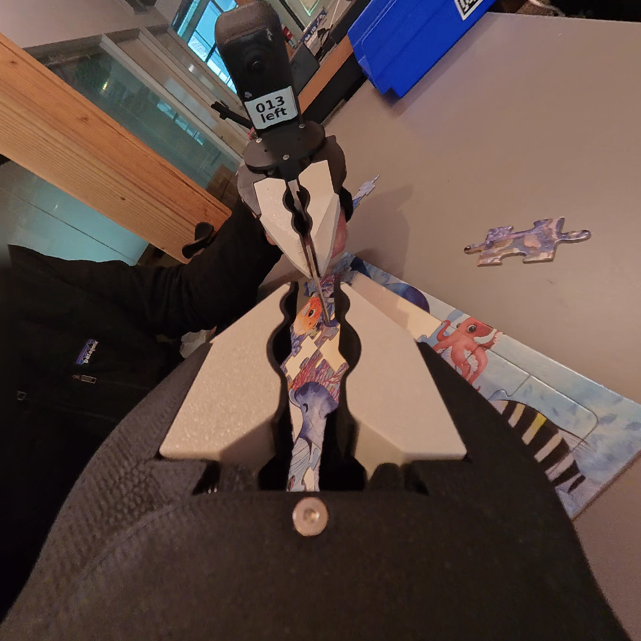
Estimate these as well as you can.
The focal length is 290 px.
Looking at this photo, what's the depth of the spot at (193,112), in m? Its depth is about 4.031 meters.
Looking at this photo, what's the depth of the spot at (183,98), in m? Its depth is about 4.005 meters.
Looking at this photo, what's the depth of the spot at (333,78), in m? Its depth is about 0.688 meters.
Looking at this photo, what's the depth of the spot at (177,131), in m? Its depth is about 3.830 meters.
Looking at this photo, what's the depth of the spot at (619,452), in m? Its depth is about 0.132 meters.
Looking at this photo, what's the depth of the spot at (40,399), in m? Its depth is about 0.336 meters.
